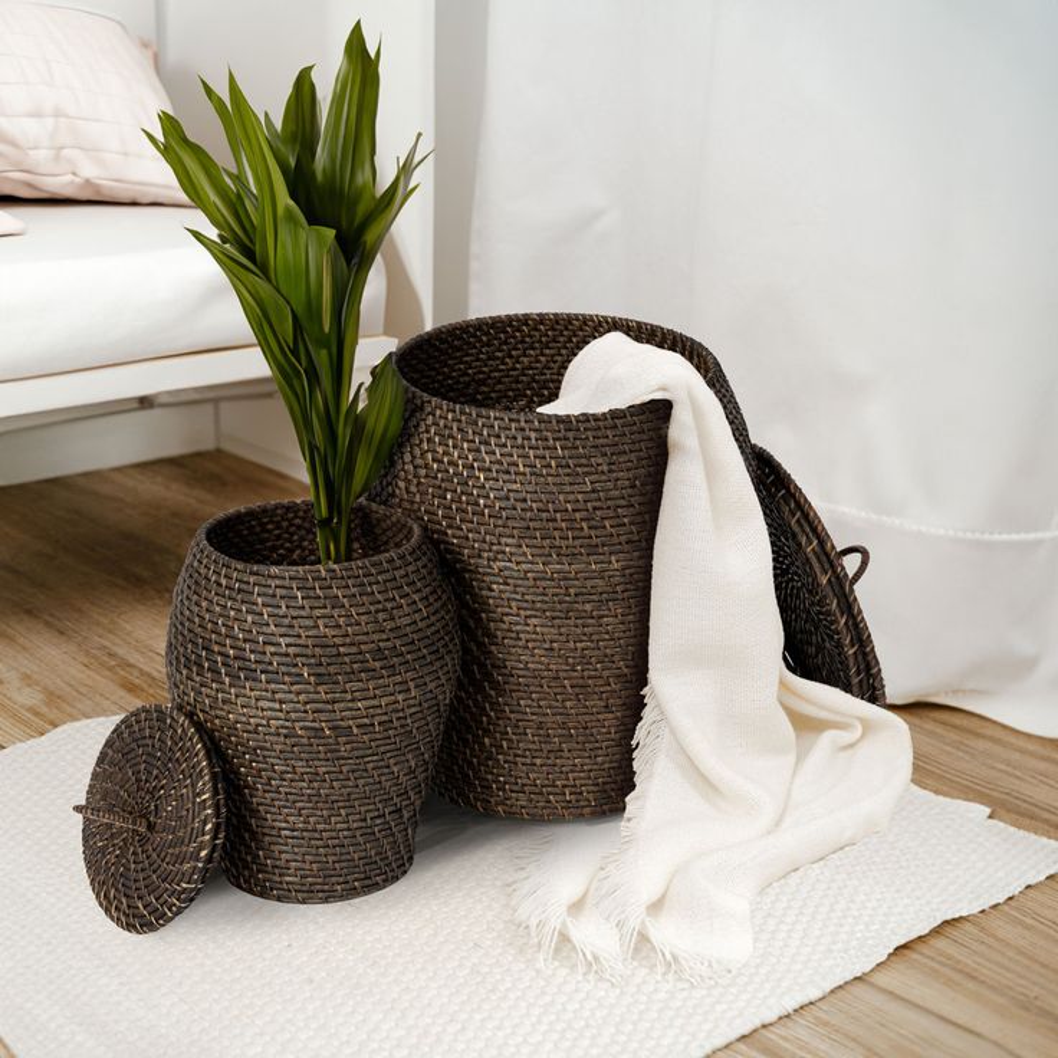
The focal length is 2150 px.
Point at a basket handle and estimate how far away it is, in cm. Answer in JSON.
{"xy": [114, 818], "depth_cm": 191.7}
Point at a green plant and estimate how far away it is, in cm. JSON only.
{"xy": [306, 263], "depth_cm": 187.5}
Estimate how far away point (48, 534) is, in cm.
292.6
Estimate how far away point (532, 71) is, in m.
2.727
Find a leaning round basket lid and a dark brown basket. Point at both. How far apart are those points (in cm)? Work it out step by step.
Leaning round basket lid: at (815, 588), depth ≈ 215.8 cm
Dark brown basket: at (557, 559), depth ≈ 197.7 cm
Gap across the image ≈ 26.4 cm
Depth gap = 215.8 - 197.7 = 18.1 cm
Straight-line distance = √(gap across the image² + depth gap²) = √(26.4² + 18.1²) = 32.0 cm
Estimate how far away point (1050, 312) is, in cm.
231.9
